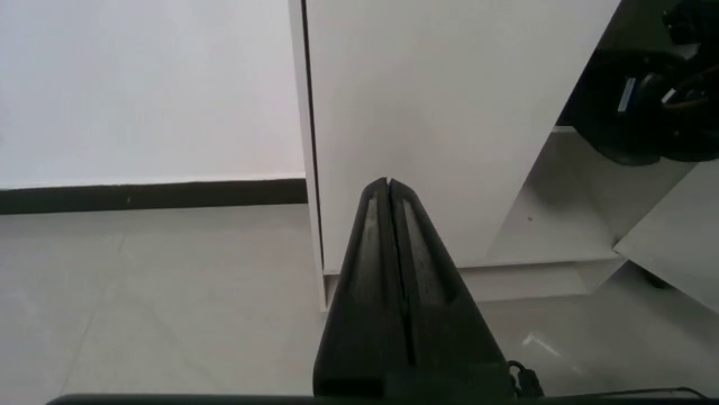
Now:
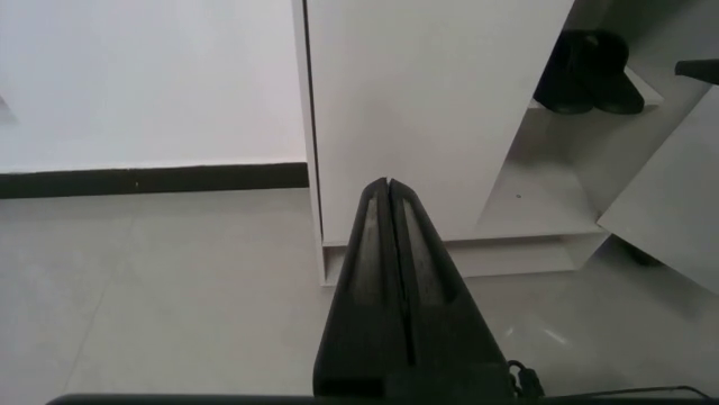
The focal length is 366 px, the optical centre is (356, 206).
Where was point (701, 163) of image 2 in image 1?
out of view
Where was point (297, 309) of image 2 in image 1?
[295, 336]
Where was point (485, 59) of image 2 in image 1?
[505, 88]
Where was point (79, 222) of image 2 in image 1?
[68, 239]
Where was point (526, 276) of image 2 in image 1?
[536, 300]
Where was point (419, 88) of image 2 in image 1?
[431, 118]
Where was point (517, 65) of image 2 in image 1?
[540, 95]
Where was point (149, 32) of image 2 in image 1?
[139, 44]
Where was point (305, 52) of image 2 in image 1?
[303, 81]
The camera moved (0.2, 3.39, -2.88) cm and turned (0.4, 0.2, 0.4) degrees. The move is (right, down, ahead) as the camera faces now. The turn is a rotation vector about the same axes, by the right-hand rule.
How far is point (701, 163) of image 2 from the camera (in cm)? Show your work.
Same point in image 1: out of view, so can't triangulate
Depth by eye: about 37.1 cm
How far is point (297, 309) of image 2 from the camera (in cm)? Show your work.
Same point in image 1: (295, 336)
Lens distortion: small
Without the rotation = (295, 336) rotated by (-0.4, -0.2, -0.4) degrees = (294, 339)
Parallax in y = 339 - 309 = 30 px
Pixels from centre = 339 - 206 = 133 px
Depth = (focal length * move down - pixels from centre * move ahead) / parallax = (366 * 3.39 - 133 * (-2.88)) / 30 = (1240.74 - (-383.04)) / 30 = 1623.78 / 30 = 54.1 cm
